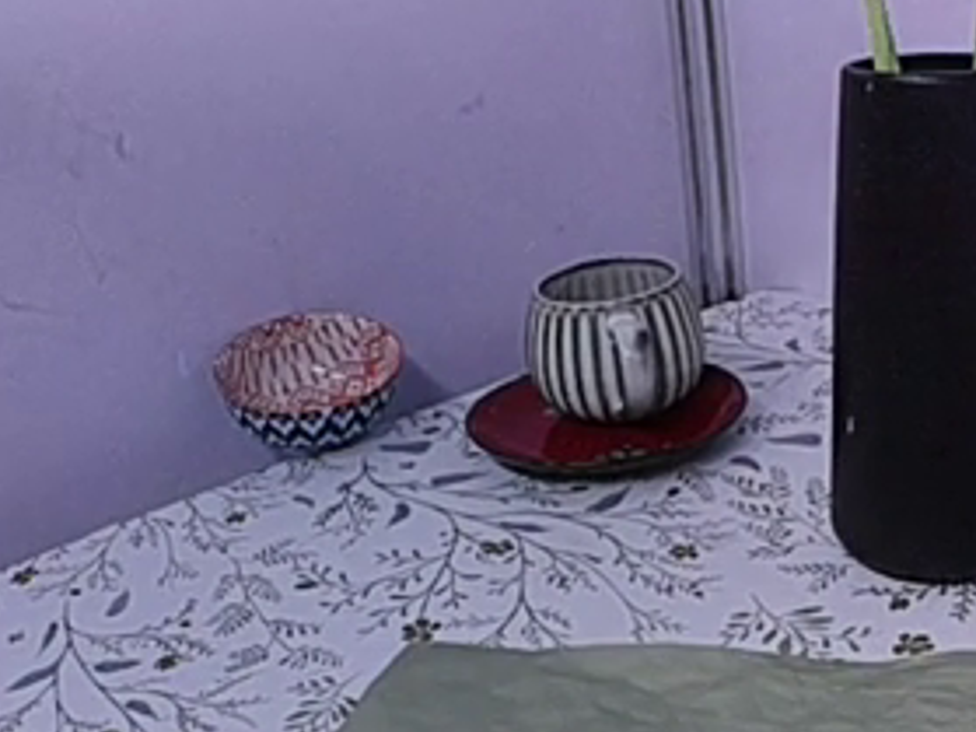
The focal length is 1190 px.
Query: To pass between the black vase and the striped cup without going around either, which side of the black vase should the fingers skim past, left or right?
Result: left
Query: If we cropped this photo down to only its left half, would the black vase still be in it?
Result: no
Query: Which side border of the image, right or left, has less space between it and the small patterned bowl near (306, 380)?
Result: left
